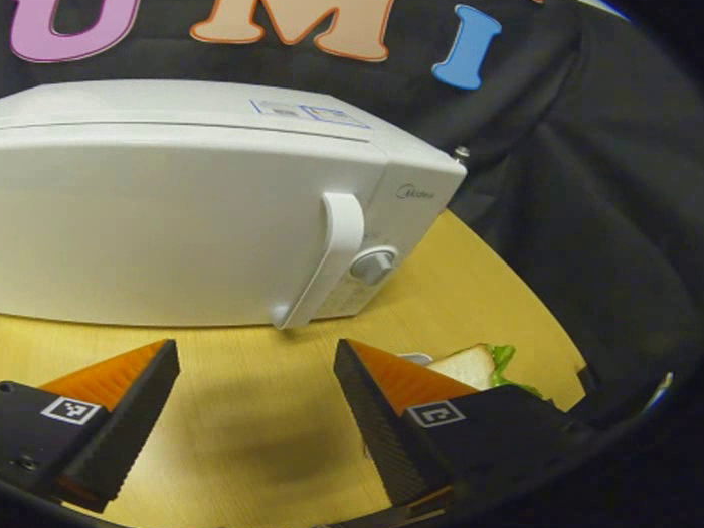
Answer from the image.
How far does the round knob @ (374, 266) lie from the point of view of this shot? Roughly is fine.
11 inches
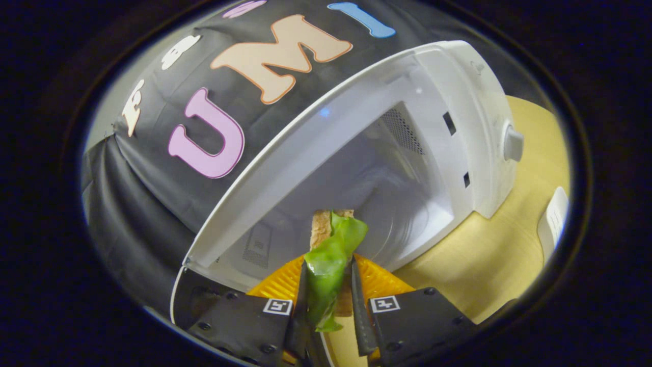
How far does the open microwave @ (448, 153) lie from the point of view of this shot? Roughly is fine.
4 inches
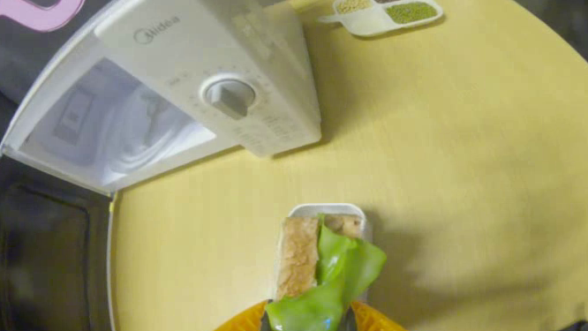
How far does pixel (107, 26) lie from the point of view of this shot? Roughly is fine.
5 inches
